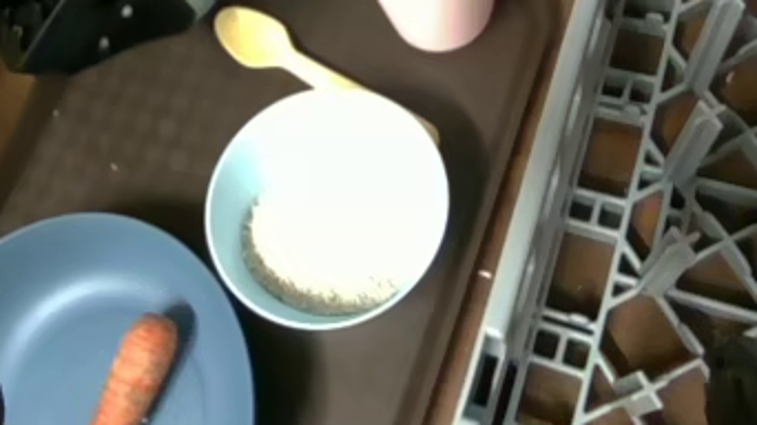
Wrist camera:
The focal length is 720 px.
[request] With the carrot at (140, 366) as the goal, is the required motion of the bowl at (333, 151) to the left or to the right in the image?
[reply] left
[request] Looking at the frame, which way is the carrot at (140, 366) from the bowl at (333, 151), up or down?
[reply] down
